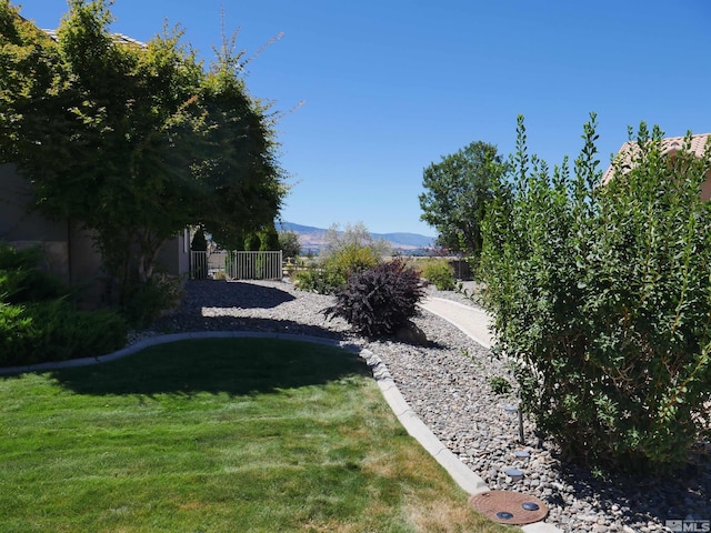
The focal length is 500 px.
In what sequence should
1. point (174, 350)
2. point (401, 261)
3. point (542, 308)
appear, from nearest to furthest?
point (542, 308), point (174, 350), point (401, 261)

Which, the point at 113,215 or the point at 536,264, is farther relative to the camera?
the point at 113,215

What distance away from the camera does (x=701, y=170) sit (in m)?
3.69

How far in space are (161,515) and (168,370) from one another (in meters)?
3.72

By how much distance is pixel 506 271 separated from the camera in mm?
4312

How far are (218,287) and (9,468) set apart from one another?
1272 cm

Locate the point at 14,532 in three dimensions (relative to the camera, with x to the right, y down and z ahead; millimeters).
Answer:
(-2090, 1634, 3094)

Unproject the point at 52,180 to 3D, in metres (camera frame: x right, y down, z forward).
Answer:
(-4.95, -1.41, 8.24)

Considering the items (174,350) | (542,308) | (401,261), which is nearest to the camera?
(542,308)

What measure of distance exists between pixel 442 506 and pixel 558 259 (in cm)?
200

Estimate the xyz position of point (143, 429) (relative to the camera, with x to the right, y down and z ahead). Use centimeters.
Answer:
(-201, 155, 479)

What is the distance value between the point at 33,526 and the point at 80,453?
3.52ft

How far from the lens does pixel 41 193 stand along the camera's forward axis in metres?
8.25

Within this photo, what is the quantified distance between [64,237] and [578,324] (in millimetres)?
9591

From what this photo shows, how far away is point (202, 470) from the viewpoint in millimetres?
3982

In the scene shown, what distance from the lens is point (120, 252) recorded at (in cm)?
945

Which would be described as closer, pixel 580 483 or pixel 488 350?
pixel 580 483

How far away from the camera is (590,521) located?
3490 millimetres

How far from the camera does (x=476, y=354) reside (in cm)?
887

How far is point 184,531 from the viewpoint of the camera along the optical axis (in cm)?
319

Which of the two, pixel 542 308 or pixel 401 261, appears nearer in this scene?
pixel 542 308

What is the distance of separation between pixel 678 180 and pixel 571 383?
5.68ft

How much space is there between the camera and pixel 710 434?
11.8 feet
